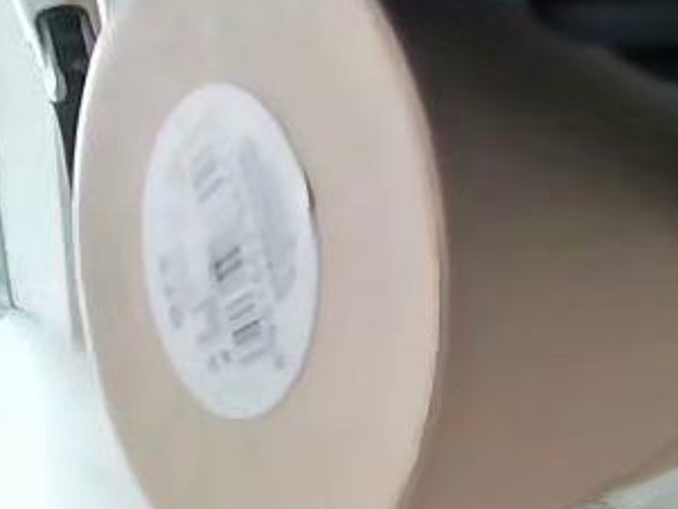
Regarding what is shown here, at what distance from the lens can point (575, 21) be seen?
6.8 centimetres

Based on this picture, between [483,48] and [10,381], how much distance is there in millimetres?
2157

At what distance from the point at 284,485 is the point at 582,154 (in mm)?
51

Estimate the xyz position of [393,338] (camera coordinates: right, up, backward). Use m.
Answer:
(0.005, -0.008, -0.071)

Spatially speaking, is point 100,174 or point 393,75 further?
point 100,174

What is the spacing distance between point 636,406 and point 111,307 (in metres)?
0.08

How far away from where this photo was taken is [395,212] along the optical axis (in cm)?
7.0

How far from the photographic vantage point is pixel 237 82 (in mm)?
88

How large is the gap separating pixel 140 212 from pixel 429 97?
0.05 m

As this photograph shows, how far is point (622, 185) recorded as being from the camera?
3.26 inches

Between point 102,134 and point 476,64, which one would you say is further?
point 102,134

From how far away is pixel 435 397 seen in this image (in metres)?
0.07

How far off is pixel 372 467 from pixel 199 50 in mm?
57

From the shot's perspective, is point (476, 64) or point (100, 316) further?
point (100, 316)

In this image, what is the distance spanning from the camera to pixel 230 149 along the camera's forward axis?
0.294 feet

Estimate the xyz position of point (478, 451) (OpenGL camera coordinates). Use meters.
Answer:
(0.014, -0.020, -0.073)

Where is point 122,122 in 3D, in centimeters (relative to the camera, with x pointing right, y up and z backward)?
(-3.4, 2.0, -10.7)

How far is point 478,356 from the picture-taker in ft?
0.23

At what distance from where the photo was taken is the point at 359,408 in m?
0.07

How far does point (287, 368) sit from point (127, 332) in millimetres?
41

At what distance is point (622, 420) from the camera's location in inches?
3.37
